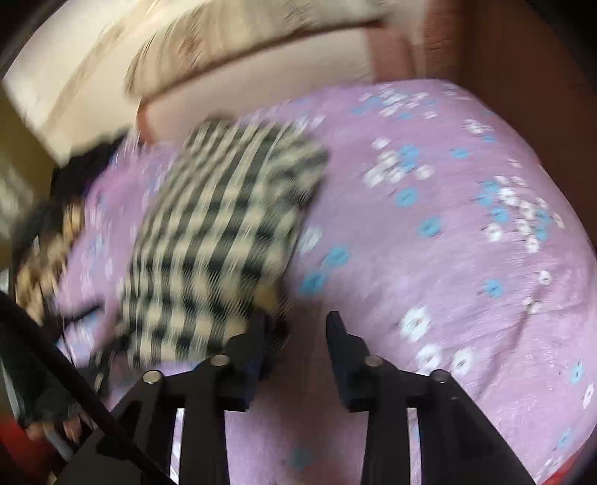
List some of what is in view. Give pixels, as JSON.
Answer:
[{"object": "garment", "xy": [220, 231]}]

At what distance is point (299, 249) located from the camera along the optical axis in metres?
0.203

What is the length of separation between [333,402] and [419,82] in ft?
1.901

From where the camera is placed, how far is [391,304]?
0.493 feet

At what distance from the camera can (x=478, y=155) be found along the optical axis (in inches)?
7.57

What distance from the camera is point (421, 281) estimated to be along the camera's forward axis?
151mm

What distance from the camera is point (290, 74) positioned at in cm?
40.4

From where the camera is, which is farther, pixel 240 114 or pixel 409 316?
pixel 240 114

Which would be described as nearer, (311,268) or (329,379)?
(329,379)

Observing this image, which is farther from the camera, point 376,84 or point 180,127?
point 180,127

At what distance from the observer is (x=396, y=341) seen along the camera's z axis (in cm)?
13.5

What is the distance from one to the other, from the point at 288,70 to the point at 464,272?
52.5 centimetres

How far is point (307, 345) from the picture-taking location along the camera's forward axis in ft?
0.508

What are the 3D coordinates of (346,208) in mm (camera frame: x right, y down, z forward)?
(48, -45, 209)

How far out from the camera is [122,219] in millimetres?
387

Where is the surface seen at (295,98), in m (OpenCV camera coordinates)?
(0.000, -0.371, 0.448)

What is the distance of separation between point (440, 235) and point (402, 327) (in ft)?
0.276

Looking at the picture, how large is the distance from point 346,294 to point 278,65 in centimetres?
52.0
